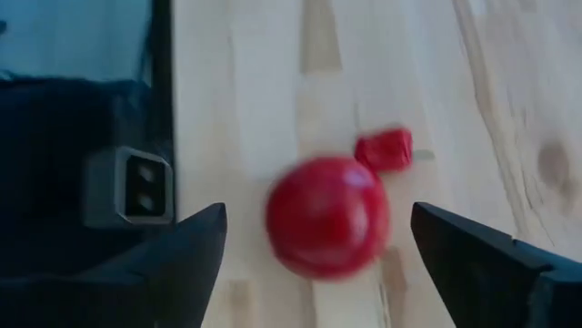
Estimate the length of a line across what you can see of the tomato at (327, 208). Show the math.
Physical size ~ 6.2 cm
Edge pixels: (327, 157), (327, 278)
Apparent size = 278 - 157 = 121 px
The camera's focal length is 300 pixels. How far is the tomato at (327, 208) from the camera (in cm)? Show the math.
Distance = focal length * physical size / apparent size = 300 * 6.2 / 121 = 15.4 cm
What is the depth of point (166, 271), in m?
0.064
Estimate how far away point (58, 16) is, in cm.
26.2
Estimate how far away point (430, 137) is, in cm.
18.7
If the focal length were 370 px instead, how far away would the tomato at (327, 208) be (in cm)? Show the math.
Distance = focal length * physical size / apparent size = 370 * 6.2 / 121 = 19.0 cm
